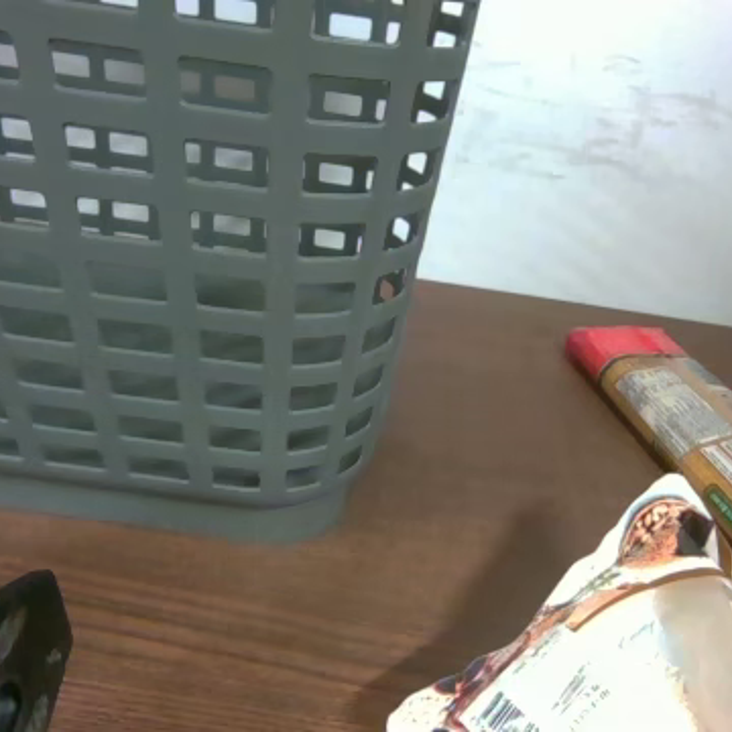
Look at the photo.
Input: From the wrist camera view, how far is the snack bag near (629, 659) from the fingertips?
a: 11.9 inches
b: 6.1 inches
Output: b: 6.1 inches
